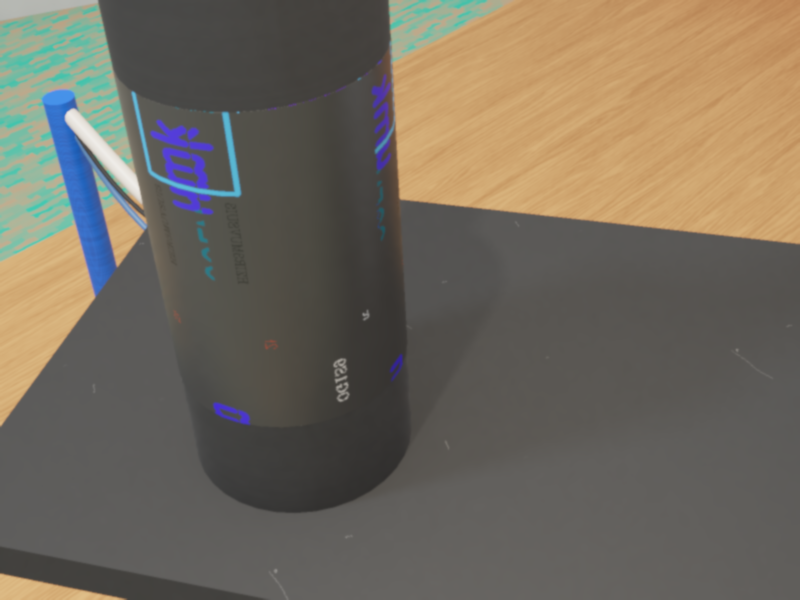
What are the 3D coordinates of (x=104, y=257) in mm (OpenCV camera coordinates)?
(-214, -31, 839)

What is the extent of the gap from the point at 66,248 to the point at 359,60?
842 millimetres

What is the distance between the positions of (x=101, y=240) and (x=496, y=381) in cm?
48.1

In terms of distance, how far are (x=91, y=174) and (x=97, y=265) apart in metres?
0.074

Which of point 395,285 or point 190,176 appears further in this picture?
point 395,285

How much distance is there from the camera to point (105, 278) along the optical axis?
84.9 cm

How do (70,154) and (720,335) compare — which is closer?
(720,335)

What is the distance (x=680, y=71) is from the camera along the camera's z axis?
1294 mm

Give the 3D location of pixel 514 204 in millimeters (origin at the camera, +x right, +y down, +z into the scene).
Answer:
(109, -91, 1104)

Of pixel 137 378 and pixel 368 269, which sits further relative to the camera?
pixel 137 378

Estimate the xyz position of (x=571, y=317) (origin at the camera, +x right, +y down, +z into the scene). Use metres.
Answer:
(0.067, 0.007, 0.452)

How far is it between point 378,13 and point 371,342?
4.00 inches

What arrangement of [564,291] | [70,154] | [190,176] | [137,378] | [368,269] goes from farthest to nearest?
[70,154] > [564,291] > [137,378] > [368,269] > [190,176]

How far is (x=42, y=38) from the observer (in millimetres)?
3465

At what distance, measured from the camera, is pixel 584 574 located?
14.03 inches

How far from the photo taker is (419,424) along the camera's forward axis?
41.0 cm

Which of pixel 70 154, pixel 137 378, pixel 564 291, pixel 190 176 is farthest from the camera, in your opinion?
pixel 70 154

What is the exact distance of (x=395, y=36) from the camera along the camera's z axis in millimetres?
3373

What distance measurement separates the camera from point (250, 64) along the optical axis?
27.9 centimetres

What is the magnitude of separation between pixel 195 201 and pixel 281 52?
2.00 inches

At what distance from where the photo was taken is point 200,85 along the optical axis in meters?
0.283

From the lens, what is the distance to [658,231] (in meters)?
0.494

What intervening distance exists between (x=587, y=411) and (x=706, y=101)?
905 millimetres
